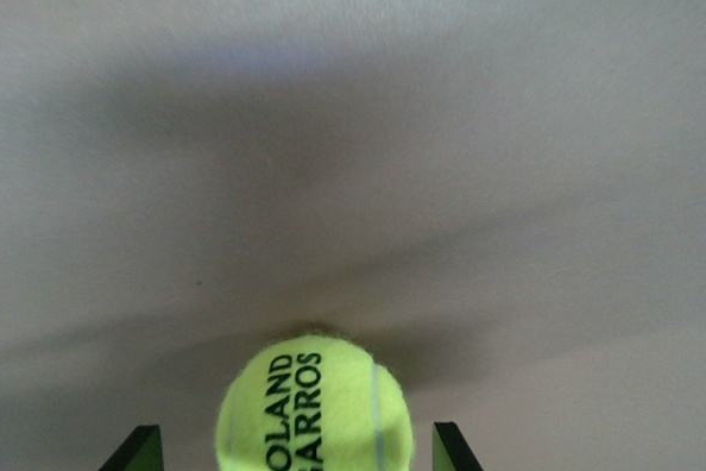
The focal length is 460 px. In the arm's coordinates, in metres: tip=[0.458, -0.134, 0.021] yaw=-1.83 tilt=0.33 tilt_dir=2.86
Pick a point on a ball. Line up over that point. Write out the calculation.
Ball: pixel (314, 435)
Going straight down, the gripper lands at: (298, 433)
Offset right in the picture ≈ 0.006 m
Offset up in the picture ≈ 0.019 m
Picture right, in the arm's axes = (cos(yaw), sin(yaw)) = (cos(-1.83), sin(-1.83)) = (-0.256, -0.967)
Picture up, in the arm's axes = (-sin(yaw), cos(yaw)) = (0.967, -0.256)
Move = offset right * picture right + offset up * picture up = 0.006 * (-0.256, -0.967) + 0.019 * (0.967, -0.256) = (0.017, -0.011) m
Target = tip + move = (0.458, -0.134) + (0.017, -0.011) = (0.475, -0.145) m
Length of the move = sqrt(0.017^2 + (-0.011)^2) = 0.02025 m
Already lined up (within 0.02 m)? 0.02025 >= 0.02, so no
